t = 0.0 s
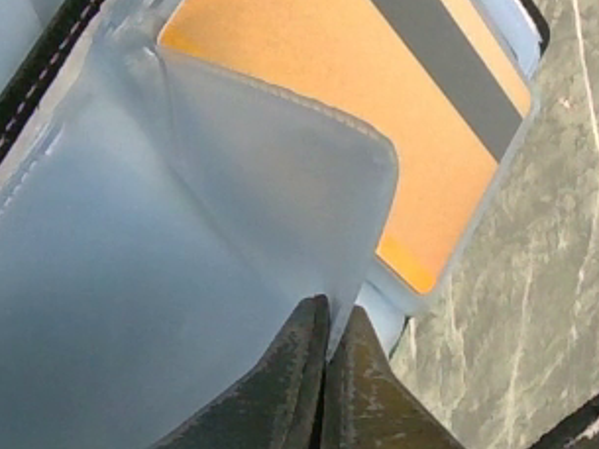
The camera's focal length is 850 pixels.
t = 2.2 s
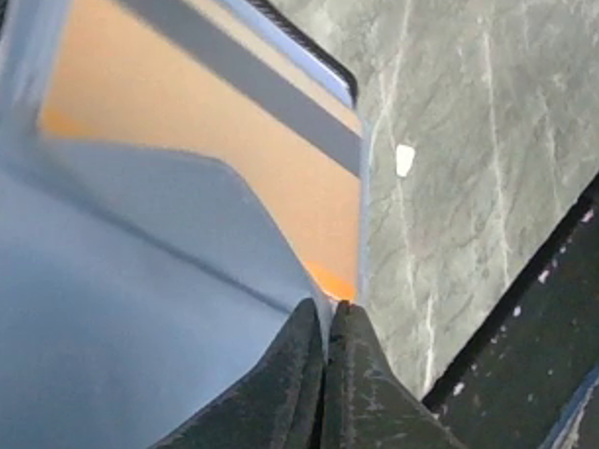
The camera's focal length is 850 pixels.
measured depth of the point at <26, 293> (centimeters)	18.3
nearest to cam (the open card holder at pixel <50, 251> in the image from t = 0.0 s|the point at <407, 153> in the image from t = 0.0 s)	open card holder at pixel <50, 251> in the image from t = 0.0 s
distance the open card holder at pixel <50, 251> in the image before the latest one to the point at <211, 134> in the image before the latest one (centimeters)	3.1
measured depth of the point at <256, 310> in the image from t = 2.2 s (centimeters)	22.4
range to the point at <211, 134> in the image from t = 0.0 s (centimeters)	14.1
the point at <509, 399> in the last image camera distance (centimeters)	31.3
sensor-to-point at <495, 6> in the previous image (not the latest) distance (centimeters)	17.9
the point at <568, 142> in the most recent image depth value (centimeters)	32.6
